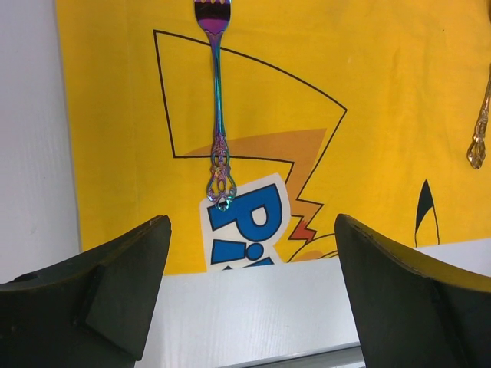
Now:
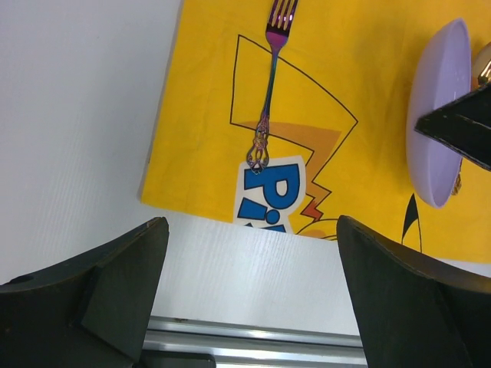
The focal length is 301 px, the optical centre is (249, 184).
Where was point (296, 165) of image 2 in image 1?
[273, 185]
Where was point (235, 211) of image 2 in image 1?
[207, 258]
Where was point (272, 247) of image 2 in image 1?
[261, 282]
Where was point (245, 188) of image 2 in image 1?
[214, 228]
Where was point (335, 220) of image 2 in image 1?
[332, 233]
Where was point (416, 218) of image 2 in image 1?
[431, 205]
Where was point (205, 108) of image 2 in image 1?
[135, 147]
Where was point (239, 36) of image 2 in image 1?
[156, 32]
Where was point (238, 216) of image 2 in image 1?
[213, 262]
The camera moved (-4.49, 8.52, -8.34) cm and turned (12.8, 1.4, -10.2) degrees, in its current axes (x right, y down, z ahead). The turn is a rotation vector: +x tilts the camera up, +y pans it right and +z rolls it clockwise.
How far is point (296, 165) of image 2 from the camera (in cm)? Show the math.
Same point in image 1: (273, 185)
Lens distortion: small
Without the rotation = (273, 185) rotated by (-12.8, -1.4, 10.2) degrees = (260, 257)
Disparity in y = 257 - 165 = 92 px
Pixels from centre = 257 - 184 = 73 px
Depth = (focal length · move down - pixels from centre · move ahead) / disparity = (301 · 8.52 - 73 · (-8.34)) / 92 = (2564.52 - (-608.82)) / 92 = 3173.34 / 92 = 34.5 cm
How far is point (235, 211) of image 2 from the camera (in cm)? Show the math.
Same point in image 1: (207, 258)
Lens distortion: small
Without the rotation = (207, 258) rotated by (-12.8, -1.4, 10.2) degrees = (176, 324)
Disparity in y = 324 - 211 = 113 px
Pixels from centre = 324 - 184 = 140 px
Depth = (focal length · move down - pixels from centre · move ahead) / disparity = (301 · 8.52 - 140 · (-8.34)) / 113 = (2564.52 - (-1167.6)) / 113 = 3732.12 / 113 = 33.0 cm
